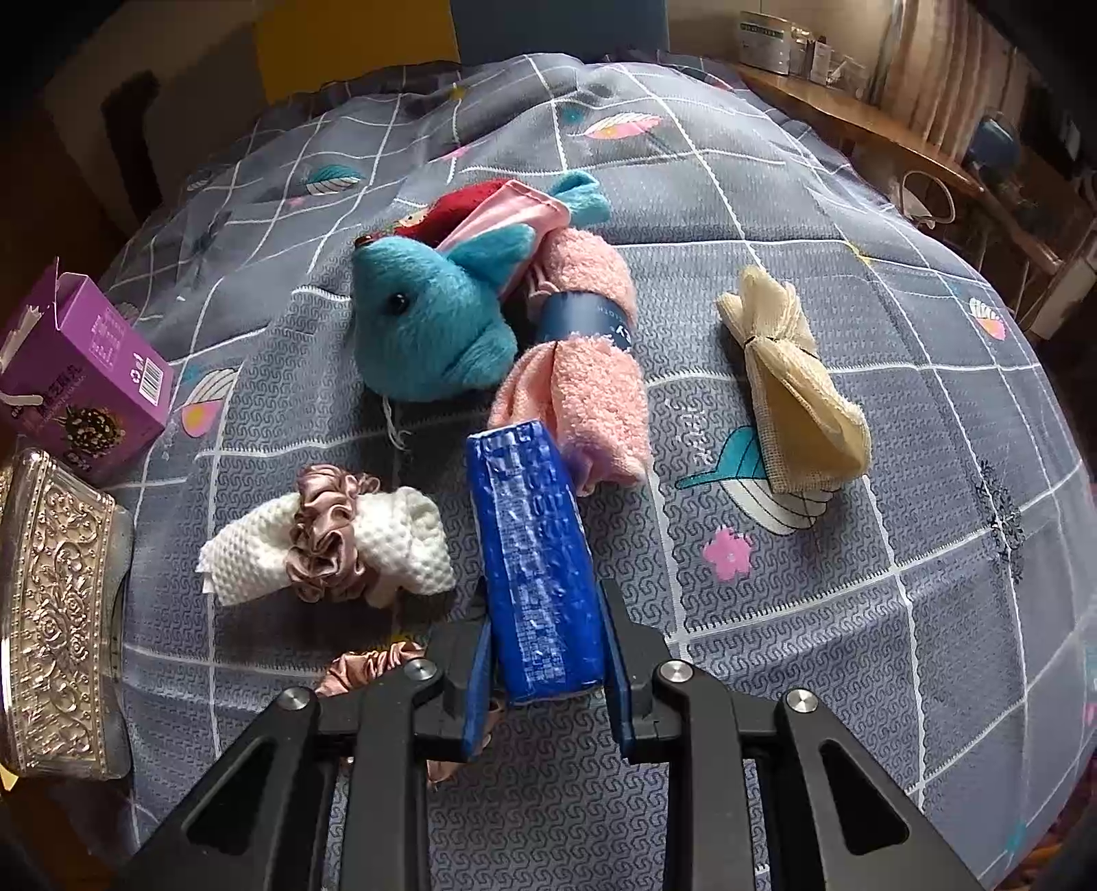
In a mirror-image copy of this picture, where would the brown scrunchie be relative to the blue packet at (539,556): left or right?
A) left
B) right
B) right
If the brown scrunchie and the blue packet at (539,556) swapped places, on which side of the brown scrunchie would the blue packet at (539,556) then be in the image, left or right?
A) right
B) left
B) left
